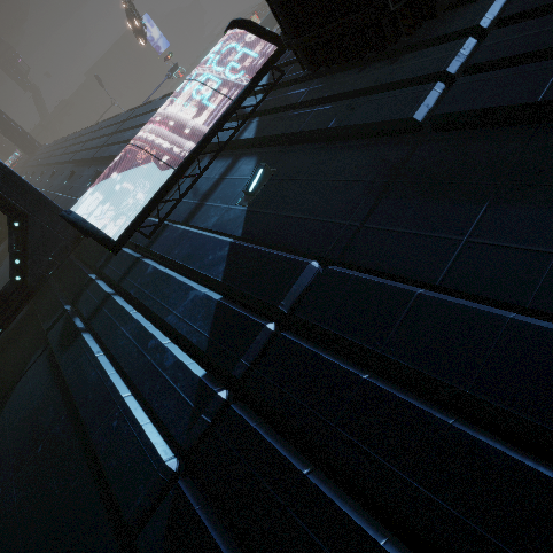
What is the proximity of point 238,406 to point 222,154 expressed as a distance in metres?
6.79

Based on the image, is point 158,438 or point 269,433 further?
point 158,438

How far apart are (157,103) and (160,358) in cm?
1501

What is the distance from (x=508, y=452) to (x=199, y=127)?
35.5 feet

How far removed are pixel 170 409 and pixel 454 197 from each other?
4078 millimetres

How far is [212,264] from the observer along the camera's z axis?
18.9ft

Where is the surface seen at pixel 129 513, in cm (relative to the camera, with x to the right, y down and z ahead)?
(-158, 253, 371)

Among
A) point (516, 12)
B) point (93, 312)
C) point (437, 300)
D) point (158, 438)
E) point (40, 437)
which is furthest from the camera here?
point (93, 312)

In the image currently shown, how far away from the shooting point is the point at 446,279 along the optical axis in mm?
3650

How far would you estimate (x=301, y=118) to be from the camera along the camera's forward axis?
23.4ft

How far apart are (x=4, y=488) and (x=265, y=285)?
5.62 meters

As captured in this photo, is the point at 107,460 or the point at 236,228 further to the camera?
the point at 236,228

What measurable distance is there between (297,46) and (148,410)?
287 inches

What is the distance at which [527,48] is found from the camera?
4.72 metres

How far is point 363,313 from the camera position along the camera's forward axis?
366cm

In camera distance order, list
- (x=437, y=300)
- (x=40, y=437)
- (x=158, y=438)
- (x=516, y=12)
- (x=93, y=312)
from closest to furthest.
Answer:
(x=437, y=300) < (x=158, y=438) < (x=516, y=12) < (x=40, y=437) < (x=93, y=312)

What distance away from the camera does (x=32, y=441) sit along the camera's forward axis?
6032 millimetres

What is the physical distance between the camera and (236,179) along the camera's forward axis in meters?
7.65

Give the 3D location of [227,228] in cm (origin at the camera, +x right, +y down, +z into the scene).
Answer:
(-90, -85, 664)

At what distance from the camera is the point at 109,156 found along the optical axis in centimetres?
1610

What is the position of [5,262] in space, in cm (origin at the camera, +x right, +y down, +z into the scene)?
(-1308, -68, 1688)

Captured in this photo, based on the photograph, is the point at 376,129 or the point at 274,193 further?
the point at 274,193

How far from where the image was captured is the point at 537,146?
4032 mm
